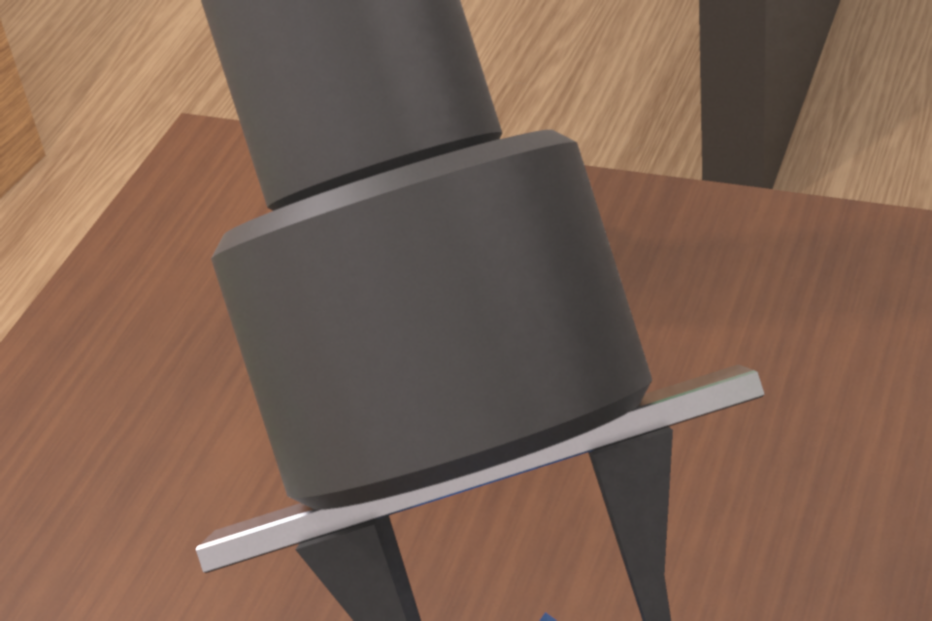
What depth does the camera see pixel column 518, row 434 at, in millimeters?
336 mm
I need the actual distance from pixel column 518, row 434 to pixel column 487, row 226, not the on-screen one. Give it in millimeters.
41 mm
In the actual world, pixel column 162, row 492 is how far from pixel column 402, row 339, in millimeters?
460 mm
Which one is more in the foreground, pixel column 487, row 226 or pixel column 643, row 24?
pixel column 487, row 226
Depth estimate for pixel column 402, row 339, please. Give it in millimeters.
335 mm
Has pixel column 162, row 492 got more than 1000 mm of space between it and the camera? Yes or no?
no
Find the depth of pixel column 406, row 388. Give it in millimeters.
335 mm
